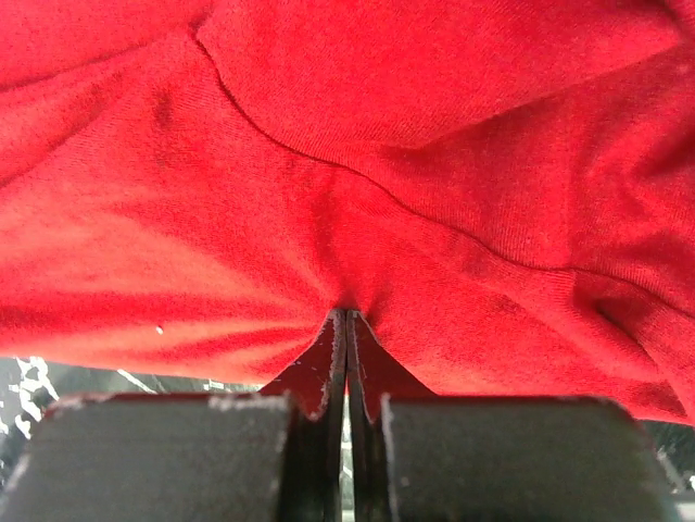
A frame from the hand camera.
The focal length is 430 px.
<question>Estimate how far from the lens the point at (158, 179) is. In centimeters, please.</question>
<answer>13.1 centimeters</answer>
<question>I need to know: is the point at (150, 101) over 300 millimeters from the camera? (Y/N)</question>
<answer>N</answer>
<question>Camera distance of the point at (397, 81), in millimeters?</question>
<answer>114 millimeters</answer>
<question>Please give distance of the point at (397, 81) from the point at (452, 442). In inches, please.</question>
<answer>4.1 inches</answer>
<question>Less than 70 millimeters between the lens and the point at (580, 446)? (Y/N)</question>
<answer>Y</answer>
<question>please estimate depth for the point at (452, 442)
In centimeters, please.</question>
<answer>3.2 centimeters</answer>
